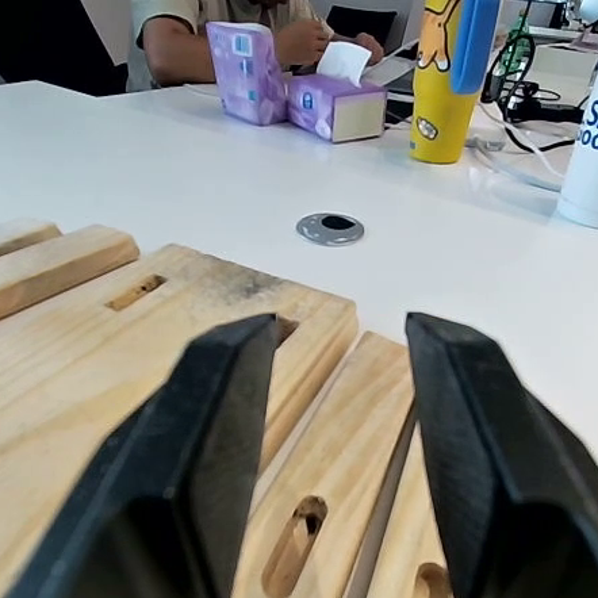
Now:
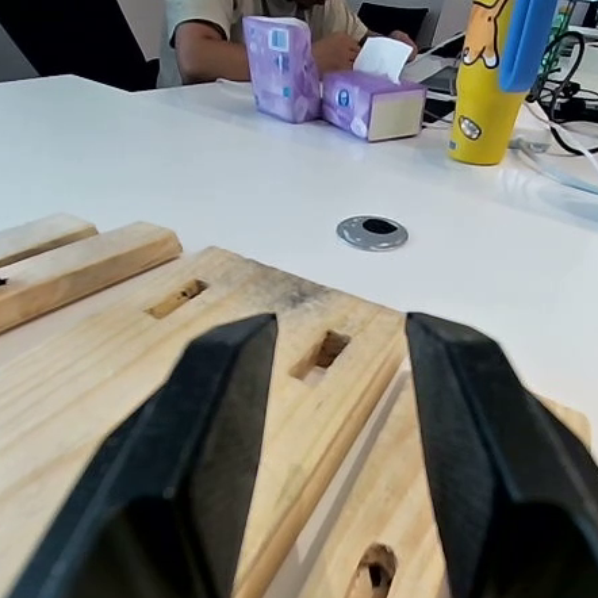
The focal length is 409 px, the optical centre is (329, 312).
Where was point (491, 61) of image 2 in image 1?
[443, 65]
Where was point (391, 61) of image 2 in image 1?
[352, 65]
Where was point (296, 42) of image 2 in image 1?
[259, 47]
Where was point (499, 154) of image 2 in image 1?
[456, 153]
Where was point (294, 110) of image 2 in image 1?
[260, 113]
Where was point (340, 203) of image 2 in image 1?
[300, 202]
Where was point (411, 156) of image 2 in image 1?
[374, 156]
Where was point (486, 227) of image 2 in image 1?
[438, 222]
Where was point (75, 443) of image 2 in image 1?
[35, 422]
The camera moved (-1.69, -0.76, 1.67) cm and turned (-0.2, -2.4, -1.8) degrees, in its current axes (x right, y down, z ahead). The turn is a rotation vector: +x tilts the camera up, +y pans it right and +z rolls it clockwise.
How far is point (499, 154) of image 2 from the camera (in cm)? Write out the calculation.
Match in image 1: (456, 153)
Lens distortion: small
Without the rotation = (456, 153) rotated by (0.2, 2.4, 1.8) degrees = (480, 153)
Disparity in x = 480 - 499 = -19 px
Pixels from centre = 480 - 329 = 151 px
Depth = (focal length × move right - pixels from centre × move ahead) / disparity = (409 × (-1.69) - 151 × 1.67) / (-19) = (-691.21 - 252.17) / (-19) = -943.38 / (-19) = 49.7 cm
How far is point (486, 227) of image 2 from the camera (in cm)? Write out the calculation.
Match in image 1: (438, 222)
Lens distortion: small
Without the rotation = (438, 222) rotated by (0.2, 2.4, 1.8) degrees = (460, 223)
Disparity in x = 460 - 486 = -26 px
Pixels from centre = 460 - 329 = 131 px
Depth = (focal length × move right - pixels from centre × move ahead) / disparity = (409 × (-1.69) - 131 × 1.67) / (-26) = (-691.21 - 218.77) / (-26) = -909.98 / (-26) = 35.0 cm
